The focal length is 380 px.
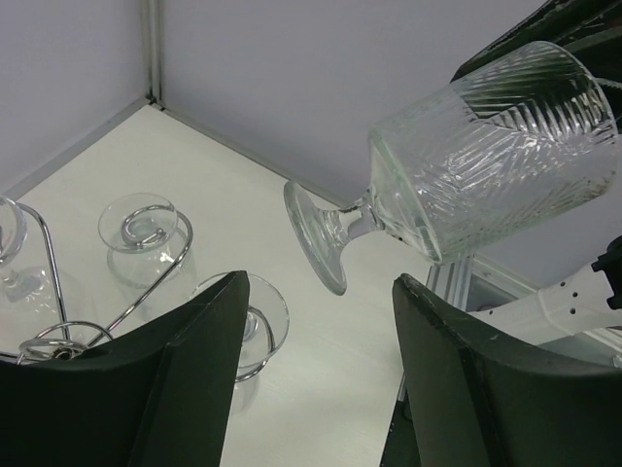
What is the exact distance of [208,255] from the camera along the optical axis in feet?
2.16

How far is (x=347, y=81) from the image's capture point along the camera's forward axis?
682mm

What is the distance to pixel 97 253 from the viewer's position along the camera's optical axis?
0.60m

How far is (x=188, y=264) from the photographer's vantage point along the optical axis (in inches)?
25.10

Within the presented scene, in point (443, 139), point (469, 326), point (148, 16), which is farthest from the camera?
point (148, 16)

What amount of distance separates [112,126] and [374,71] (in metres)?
0.52

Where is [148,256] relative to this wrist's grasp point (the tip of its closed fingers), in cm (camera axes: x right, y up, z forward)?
(-12.8, 0.2, 13.8)

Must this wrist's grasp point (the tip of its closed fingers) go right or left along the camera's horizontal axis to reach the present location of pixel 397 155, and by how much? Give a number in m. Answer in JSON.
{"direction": "right", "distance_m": 0.030}

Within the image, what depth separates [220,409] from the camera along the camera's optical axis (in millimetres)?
111

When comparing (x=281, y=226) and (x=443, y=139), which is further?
(x=281, y=226)

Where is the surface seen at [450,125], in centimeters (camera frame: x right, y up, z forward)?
(4.9, 3.9, 13.8)

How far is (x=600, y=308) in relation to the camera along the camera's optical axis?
0.41m

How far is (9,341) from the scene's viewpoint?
19.69 inches

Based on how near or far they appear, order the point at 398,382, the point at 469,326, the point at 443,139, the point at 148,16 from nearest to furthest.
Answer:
the point at 469,326
the point at 443,139
the point at 398,382
the point at 148,16

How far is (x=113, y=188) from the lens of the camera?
0.68 m

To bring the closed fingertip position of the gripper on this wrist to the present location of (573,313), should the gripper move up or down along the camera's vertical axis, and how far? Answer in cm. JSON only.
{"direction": "down", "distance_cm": 7.2}

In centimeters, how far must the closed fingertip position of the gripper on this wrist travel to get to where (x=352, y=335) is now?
53.2

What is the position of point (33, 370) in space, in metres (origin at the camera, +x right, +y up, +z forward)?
(-0.032, -0.015, 0.042)

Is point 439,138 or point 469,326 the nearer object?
point 469,326

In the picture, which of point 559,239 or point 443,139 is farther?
point 559,239

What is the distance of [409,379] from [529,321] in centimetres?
42.7

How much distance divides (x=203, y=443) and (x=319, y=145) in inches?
29.46

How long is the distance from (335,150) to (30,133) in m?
0.54

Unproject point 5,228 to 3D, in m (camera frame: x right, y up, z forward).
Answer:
(-0.207, 0.004, 0.250)

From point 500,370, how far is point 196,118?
905mm

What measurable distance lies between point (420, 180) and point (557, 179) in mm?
47

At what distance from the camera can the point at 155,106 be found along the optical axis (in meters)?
0.83
